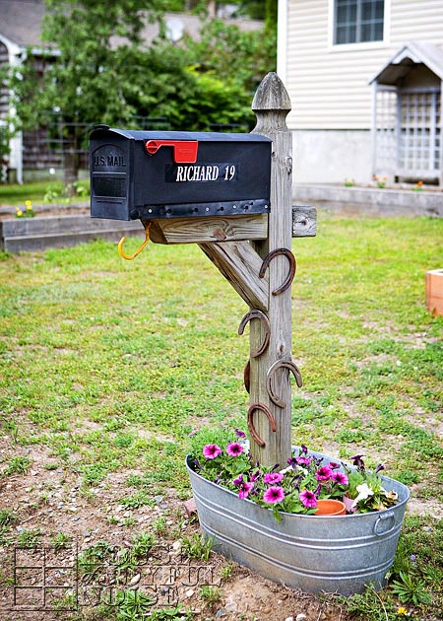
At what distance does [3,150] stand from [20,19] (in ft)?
20.0

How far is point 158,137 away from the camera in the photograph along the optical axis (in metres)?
2.57

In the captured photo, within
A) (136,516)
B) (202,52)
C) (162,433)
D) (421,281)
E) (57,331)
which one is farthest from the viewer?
(202,52)

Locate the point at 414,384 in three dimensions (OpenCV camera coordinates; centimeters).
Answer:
(121, 46, 505)

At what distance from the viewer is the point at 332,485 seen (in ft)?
9.84

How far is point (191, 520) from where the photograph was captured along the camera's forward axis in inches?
132

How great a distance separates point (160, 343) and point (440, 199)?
272 inches

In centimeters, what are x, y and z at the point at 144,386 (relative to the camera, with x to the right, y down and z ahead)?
(-48, 47, 503)

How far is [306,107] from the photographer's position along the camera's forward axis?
645 inches

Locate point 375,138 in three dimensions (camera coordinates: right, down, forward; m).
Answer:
(2.74, -3.05, 14.36)

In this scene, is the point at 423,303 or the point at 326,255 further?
the point at 326,255

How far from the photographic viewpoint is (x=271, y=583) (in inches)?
112

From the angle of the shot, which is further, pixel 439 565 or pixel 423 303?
pixel 423 303

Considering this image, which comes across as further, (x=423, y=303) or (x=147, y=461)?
(x=423, y=303)

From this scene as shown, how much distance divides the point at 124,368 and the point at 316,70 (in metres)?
12.2

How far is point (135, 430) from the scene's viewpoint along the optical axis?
4371mm

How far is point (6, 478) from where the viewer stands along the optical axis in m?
3.83

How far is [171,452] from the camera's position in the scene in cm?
403

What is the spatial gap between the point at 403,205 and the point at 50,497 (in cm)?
944

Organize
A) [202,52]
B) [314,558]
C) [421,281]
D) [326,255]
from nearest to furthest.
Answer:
1. [314,558]
2. [421,281]
3. [326,255]
4. [202,52]

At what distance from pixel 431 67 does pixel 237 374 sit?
951 cm

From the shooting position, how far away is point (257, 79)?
22000mm

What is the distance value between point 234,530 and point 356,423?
1617mm
